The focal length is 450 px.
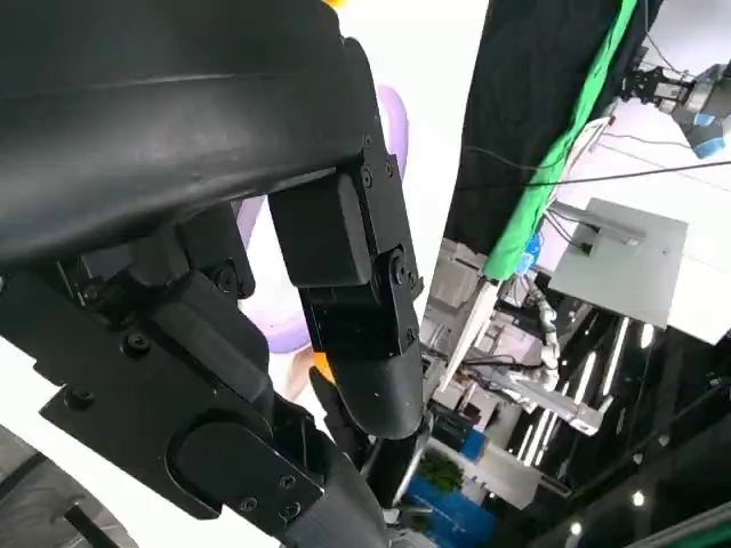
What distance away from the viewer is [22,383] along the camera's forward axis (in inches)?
9.39
